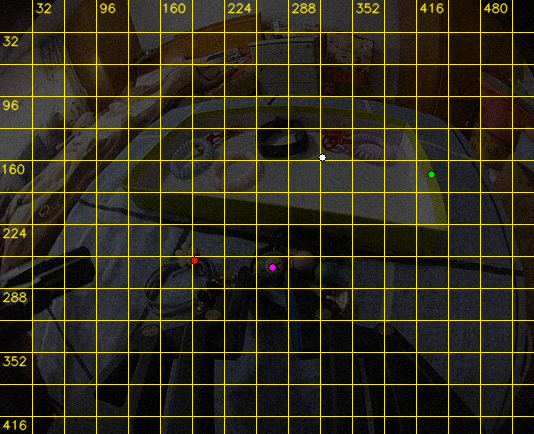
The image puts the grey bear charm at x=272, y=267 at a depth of 5 inches.
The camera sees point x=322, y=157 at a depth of 7 inches.
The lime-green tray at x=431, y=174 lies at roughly 5 inches from the camera.
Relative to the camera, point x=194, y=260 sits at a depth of 5 inches.
